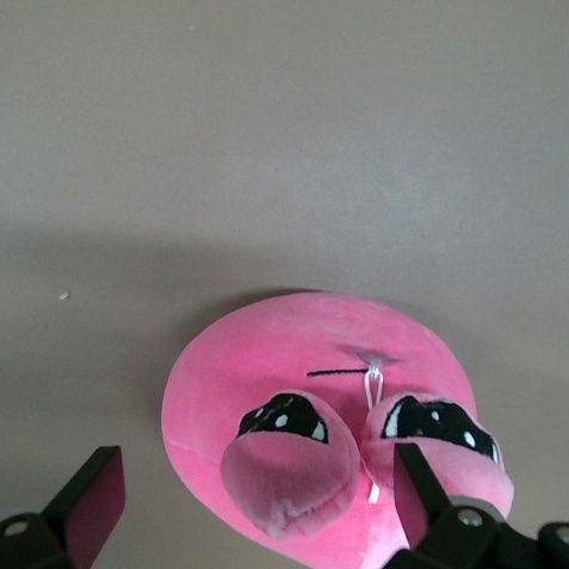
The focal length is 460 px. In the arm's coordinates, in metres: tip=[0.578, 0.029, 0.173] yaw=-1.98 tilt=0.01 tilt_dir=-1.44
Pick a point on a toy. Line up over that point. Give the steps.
Toy: at (299, 356)
Going straight down, the gripper lands at: (259, 452)
Gap right in the picture: about 0.017 m
Gap up in the picture: about 0.018 m
Picture right, in the arm's axes = (cos(yaw), sin(yaw)) = (cos(-1.98), sin(-1.98)) = (-0.398, -0.917)
Picture up, in the arm's axes = (-sin(yaw), cos(yaw)) = (0.917, -0.398)
Move = gap right * picture right + gap up * picture up = 0.017 * (-0.398, -0.917) + 0.018 * (0.917, -0.398) = (0.010, -0.023) m
Target = tip + move = (0.578, 0.029) + (0.010, -0.023) = (0.588, 0.006) m
Distance to move = sqrt(0.010^2 + (-0.023)^2) = 0.025 m
Lined up to begin with (within 0.02 m)? 0.025 >= 0.02, so no
